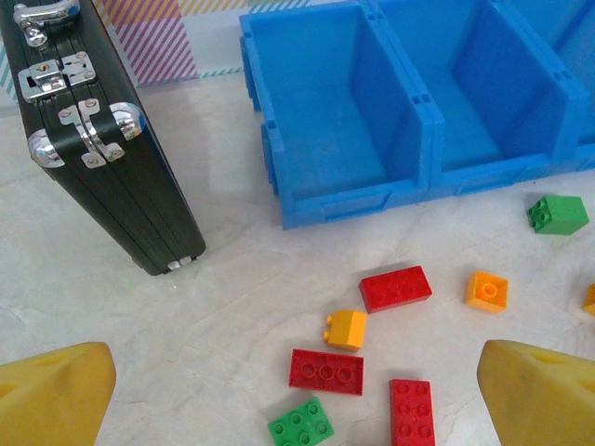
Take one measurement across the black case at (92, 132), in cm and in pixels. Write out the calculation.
True size ≈ 6.7 cm
Edges: (33, 160), (143, 109)
Apparent size = √((143 − 33)² + (160 − 109)²) = 121 px
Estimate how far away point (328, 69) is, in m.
0.488
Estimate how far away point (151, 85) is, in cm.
53.2
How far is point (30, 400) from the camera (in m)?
0.065
